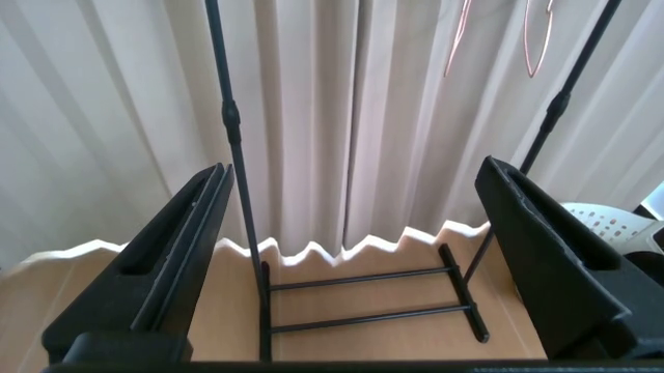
1. closer to camera: pixel <259, 353> or pixel <320, 231>?
pixel <259, 353>
2. does pixel <53, 252> sit further than 90 centimetres away from the lens
Return a boolean.
true
3. distance from pixel <24, 156> to pixel <320, 231> in centimeters? Spell it out.
one hundred one centimetres
4. Using depth, how far is pixel <53, 252> from pixel <259, 353> in centimeters? Spell it out.
ninety-seven centimetres
